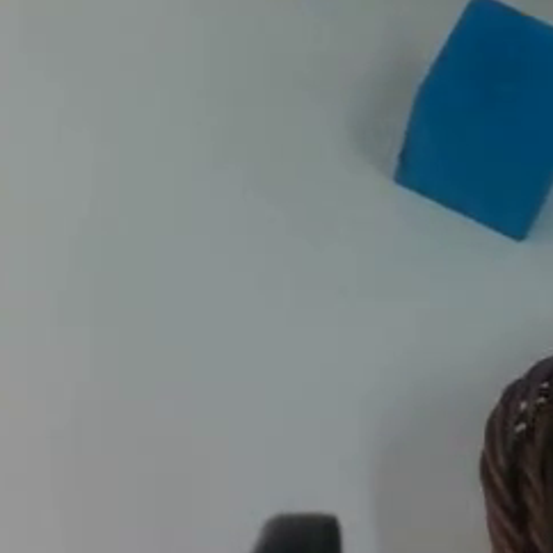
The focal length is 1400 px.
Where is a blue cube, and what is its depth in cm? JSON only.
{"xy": [501, 115], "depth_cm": 42.6}
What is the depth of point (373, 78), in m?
0.486
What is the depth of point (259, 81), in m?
0.479
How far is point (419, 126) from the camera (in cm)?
43.1
